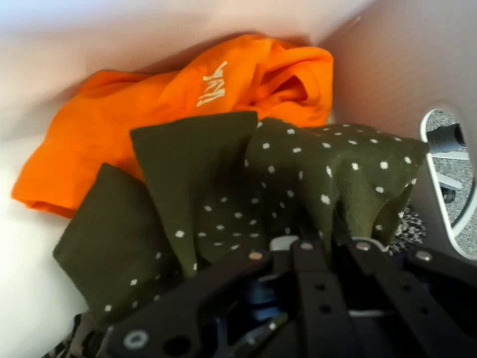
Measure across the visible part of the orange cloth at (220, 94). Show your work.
True size ~ 22.2 cm
Endpoints: (23, 167), (330, 54)
Apparent size = sqrt((330 - 23)**2 + (167 - 54)**2) = 327 px
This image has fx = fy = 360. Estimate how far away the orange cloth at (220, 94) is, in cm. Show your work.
Distance from the camera = focal length * true size / apparent size = 360 * 22.2 / 327 = 24.4 cm
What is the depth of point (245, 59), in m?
0.230
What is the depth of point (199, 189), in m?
0.174
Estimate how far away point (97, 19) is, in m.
0.189
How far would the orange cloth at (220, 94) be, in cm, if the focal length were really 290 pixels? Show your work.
Distance from the camera = focal length * true size / apparent size = 290 * 22.2 / 327 = 19.7 cm
